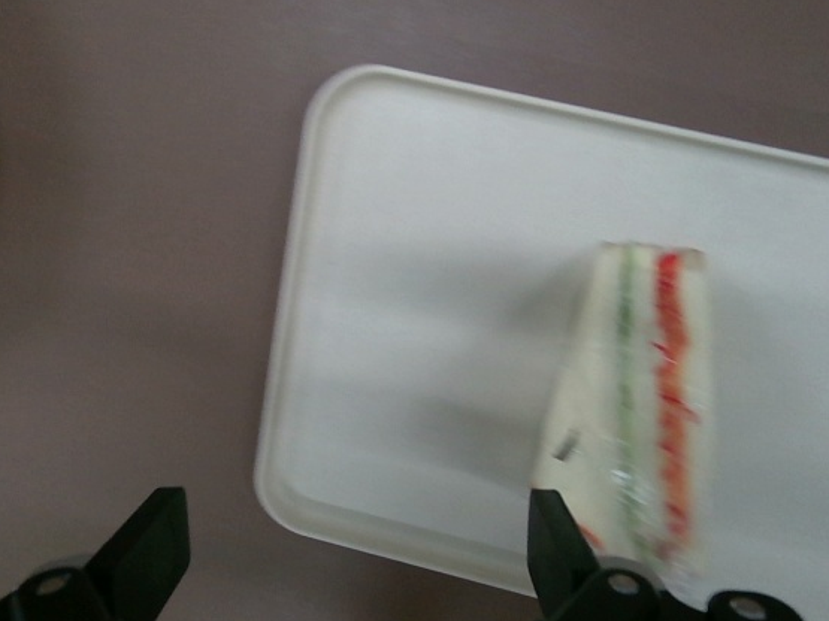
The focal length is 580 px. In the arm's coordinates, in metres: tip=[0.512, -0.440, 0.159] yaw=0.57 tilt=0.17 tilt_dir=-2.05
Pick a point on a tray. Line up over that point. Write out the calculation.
Tray: pixel (417, 317)
Going straight down, the gripper lands at: (423, 337)
Offset right in the image ≈ -0.002 m
Offset up in the image ≈ 0.011 m
Image right, in the arm's axes = (cos(yaw), sin(yaw)) = (cos(0.57), sin(0.57)) = (0.842, 0.540)
Image up, in the arm's axes = (-sin(yaw), cos(yaw)) = (-0.540, 0.842)
Move = offset right × image right + offset up × image up = -0.002 × (0.842, 0.540) + 0.011 × (-0.540, 0.842) = (-0.008, 0.008) m
New position = tip + move = (0.512, -0.440) + (-0.008, 0.008) = (0.504, -0.432) m
Distance to move = √((-0.008)² + 0.008²) = 0.011 m
Lined up already (within 0.02 m)? 0.011 < 0.02, so yes
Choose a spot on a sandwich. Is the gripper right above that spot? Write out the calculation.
Sandwich: pixel (640, 415)
Going straight down, the gripper lands at: (423, 337)
Offset right in the image ≈ 0.100 m
Offset up in the image ≈ -0.015 m
Image right, in the arm's axes = (cos(yaw), sin(yaw)) = (cos(0.57), sin(0.57)) = (0.842, 0.540)
Image up, in the arm's axes = (-sin(yaw), cos(yaw)) = (-0.540, 0.842)
Move = offset right × image right + offset up × image up = 0.100 × (0.842, 0.540) + (-0.015) × (-0.540, 0.842) = (0.092, 0.041) m
New position = tip + move = (0.512, -0.440) + (0.092, 0.041) = (0.604, -0.399) m
Distance to move = √(0.092² + 0.041²) = 0.101 m
Lined up (within 0.02 m)? 0.101 ≥ 0.02, so no
